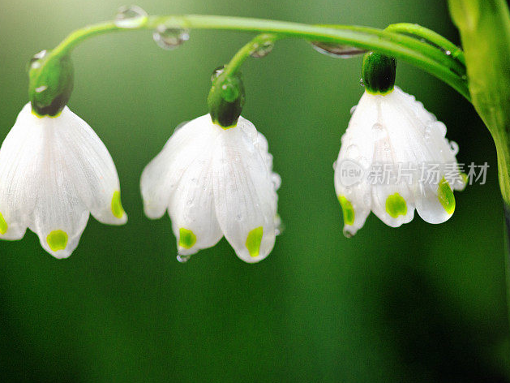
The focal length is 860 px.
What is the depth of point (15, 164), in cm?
11.0
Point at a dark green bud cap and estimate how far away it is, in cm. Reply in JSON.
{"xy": [49, 83], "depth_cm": 10.4}
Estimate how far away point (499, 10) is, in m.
0.091
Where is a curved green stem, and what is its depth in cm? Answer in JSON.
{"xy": [304, 31], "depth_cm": 9.3}
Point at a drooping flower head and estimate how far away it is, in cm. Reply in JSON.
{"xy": [52, 177], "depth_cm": 11.0}
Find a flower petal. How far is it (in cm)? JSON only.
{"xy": [245, 196], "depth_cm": 11.1}
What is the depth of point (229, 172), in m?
0.111
